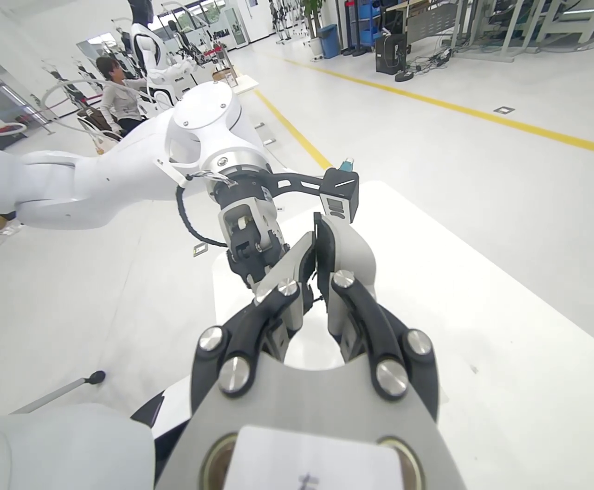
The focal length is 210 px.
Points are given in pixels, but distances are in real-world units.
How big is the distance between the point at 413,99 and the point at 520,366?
2.960m

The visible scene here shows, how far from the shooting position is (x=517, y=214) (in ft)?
3.976

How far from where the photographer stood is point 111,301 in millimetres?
1589

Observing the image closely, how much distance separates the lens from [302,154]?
7.589 feet

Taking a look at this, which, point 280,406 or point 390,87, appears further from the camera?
point 390,87

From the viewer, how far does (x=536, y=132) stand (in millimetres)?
1608

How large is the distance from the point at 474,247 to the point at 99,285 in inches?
110.29

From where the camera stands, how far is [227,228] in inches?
7.33

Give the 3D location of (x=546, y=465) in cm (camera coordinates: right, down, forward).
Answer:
(29.5, 30.0, 25.5)

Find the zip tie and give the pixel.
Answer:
[317,220]

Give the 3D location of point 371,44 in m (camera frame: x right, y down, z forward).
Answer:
(1.103, -3.650, 4.076)

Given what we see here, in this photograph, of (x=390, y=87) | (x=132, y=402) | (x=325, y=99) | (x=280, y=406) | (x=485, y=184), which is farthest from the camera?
(x=325, y=99)

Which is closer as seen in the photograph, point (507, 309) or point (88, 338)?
point (507, 309)

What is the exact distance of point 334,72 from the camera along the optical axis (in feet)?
13.025

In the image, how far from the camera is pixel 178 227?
201.7cm

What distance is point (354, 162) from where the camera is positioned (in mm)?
1978

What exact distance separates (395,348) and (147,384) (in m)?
1.639
